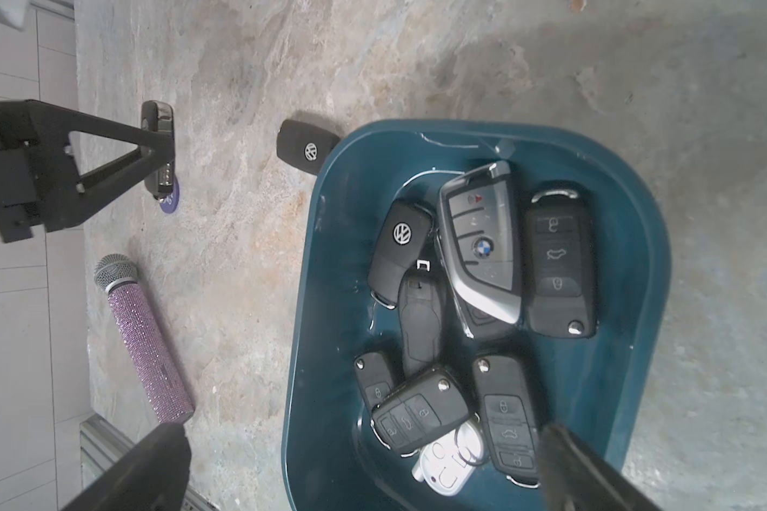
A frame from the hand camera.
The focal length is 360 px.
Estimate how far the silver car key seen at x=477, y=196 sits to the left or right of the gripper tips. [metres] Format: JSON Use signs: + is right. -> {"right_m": 0.063}
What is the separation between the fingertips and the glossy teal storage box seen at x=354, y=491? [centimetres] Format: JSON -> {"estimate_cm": 20.6}
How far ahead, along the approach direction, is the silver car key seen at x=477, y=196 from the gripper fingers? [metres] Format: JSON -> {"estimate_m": 0.122}
